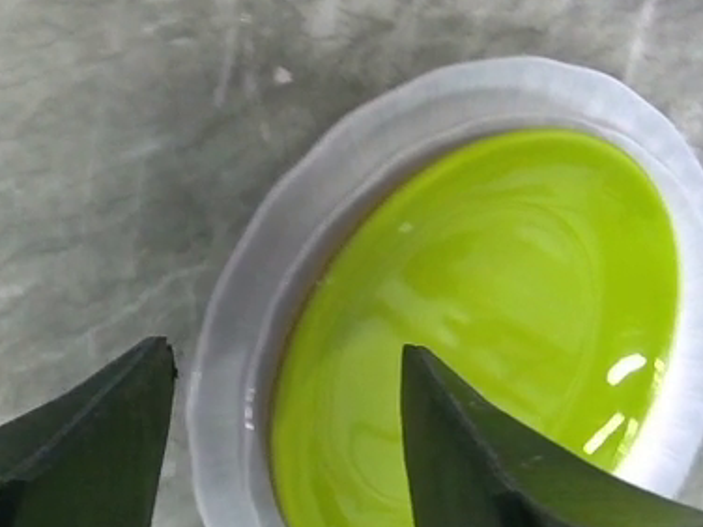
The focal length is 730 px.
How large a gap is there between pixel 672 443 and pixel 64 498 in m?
0.25

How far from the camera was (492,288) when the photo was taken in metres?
0.23

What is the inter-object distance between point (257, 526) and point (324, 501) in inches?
0.94

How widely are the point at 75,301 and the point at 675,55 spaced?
24.7cm

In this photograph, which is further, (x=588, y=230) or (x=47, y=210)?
(x=588, y=230)

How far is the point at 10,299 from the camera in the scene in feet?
0.69

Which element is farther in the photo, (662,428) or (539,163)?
(662,428)

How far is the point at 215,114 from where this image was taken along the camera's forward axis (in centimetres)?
22.5

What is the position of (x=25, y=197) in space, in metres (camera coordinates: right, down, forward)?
(-0.094, -0.019, 0.207)

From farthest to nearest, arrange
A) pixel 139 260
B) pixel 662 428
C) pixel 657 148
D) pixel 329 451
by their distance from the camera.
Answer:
1. pixel 662 428
2. pixel 657 148
3. pixel 139 260
4. pixel 329 451

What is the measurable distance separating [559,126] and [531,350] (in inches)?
2.92

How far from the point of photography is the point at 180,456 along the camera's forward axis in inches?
9.65

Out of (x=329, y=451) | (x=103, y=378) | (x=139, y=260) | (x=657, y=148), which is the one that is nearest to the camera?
(x=103, y=378)

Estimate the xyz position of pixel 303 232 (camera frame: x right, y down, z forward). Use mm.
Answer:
(-13, -8, 201)

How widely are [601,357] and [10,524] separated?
8.81 inches

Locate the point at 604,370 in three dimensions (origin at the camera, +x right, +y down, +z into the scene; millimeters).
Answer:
(89, 38, 260)

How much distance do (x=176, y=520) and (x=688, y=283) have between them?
7.74 inches

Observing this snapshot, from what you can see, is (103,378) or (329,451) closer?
(103,378)

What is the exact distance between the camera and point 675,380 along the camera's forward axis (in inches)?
10.64

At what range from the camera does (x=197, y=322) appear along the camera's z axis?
237 millimetres

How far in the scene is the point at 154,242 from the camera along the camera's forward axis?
22.5 cm

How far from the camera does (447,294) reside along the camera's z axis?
22.2 cm

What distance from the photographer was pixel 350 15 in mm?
237
